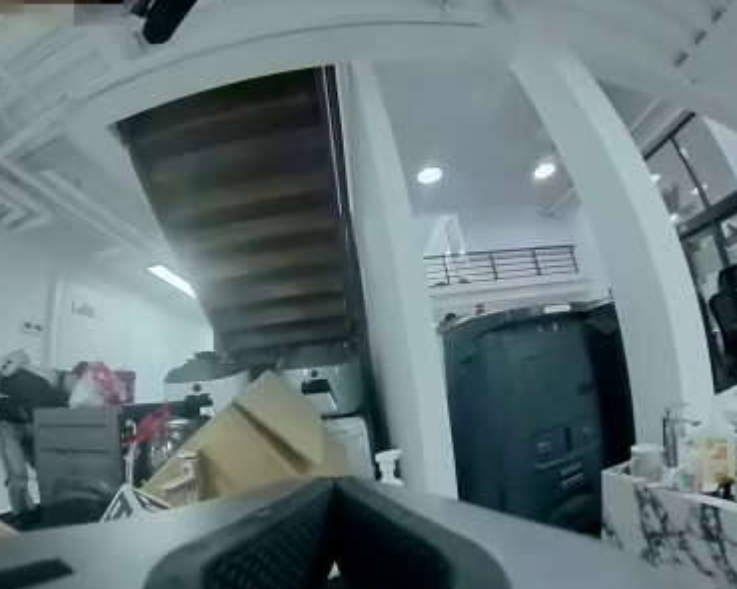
Measured in 3D, the distance from pixel <224, 336> to pixel <62, 246> is 1.86 m.
The distance between the camera and pixel <224, 320> comes out to 2.61 m.
Relative to the camera, pixel <62, 246> sits at a depth of 2.07 m.
Subtracting the depth of pixel <446, 454> from that of pixel <358, 378> gives 0.95 m.
Pixel <68, 362> lies at a distance from pixel <224, 320> of about 1.58 m.
From the lens, pixel <86, 254> is about 2.38 m away.
From where the picture was taken, pixel <224, 336> is about 2.71 m away.
The distance from pixel <358, 378> to pixel <86, 254> is 3.04 m.
